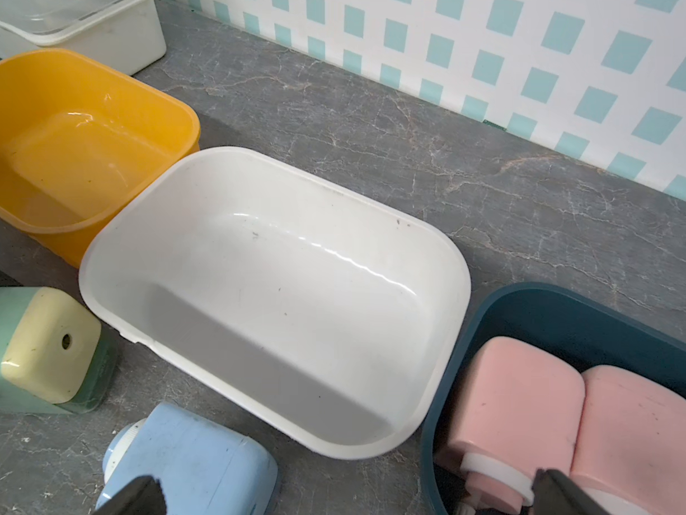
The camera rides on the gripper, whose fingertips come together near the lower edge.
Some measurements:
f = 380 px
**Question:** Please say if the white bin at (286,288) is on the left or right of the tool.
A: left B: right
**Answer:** A

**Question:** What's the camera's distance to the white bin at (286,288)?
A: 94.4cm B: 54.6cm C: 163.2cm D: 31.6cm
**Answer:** D

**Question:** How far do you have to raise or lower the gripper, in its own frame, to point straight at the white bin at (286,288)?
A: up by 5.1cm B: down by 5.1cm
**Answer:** B

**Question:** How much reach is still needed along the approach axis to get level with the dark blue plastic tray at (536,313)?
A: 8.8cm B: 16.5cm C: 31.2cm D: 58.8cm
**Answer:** B

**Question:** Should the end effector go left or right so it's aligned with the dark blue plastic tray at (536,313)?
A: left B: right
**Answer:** B

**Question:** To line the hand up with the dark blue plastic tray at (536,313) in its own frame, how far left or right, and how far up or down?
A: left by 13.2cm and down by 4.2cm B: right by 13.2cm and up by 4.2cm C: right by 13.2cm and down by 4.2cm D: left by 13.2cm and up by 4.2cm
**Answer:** C

